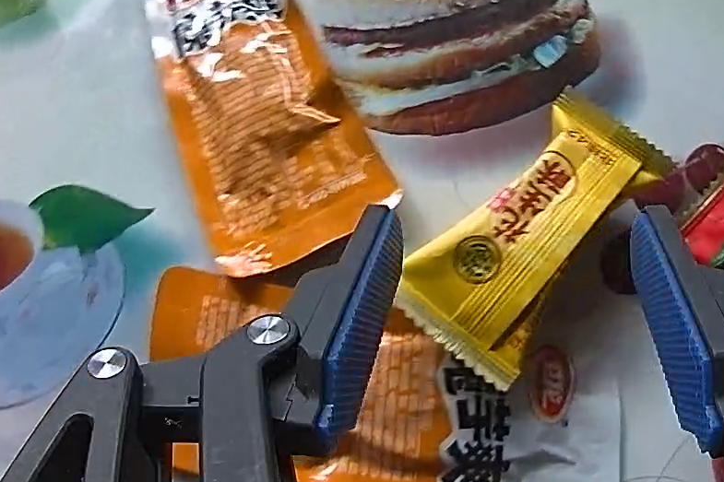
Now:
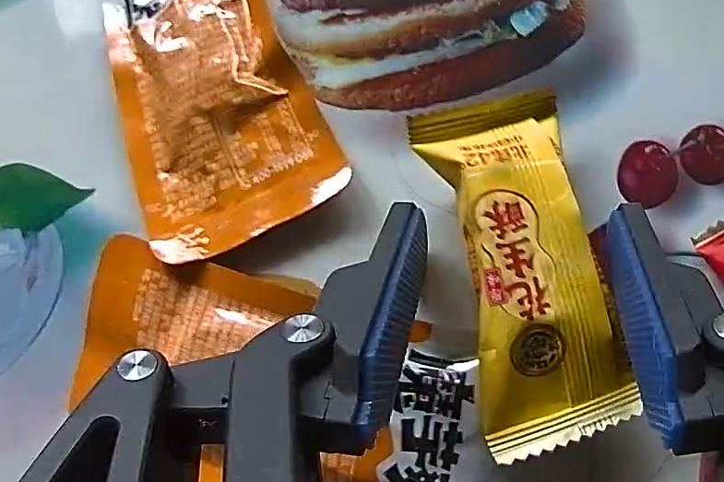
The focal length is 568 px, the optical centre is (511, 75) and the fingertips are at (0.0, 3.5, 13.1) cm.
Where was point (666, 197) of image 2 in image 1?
[676, 208]
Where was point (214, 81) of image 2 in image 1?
[269, 110]
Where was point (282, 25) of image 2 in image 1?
[327, 57]
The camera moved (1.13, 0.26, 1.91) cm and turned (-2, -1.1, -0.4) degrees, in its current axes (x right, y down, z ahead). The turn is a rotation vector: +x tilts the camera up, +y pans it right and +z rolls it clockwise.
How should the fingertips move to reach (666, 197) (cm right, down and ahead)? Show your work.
Match in image 1: (676, 208)
Lens distortion: too large to triangulate
Depth ≈ 14.4 cm
Right of the camera ≈ 4.1 cm
Down from the camera ≈ 3.2 cm
From the fingertips = (right, down, depth) - fingertips = (4.1, 3.2, 14.4) - (0.0, 3.5, 13.1) = (4.1, -0.3, 1.3) cm
If I closed now, would that point be between the fingertips? maybe
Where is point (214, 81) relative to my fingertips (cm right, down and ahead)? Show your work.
Match in image 1: (269, 110)
Lens distortion: too large to triangulate
Depth ≈ 13.4 cm
Right of the camera ≈ -7.7 cm
Down from the camera ≈ 0.2 cm
From the fingertips = (right, down, depth) - fingertips = (-7.7, 0.2, 13.4) - (0.0, 3.5, 13.1) = (-7.7, -3.3, 0.3) cm
If I closed now, would that point be between the fingertips? no
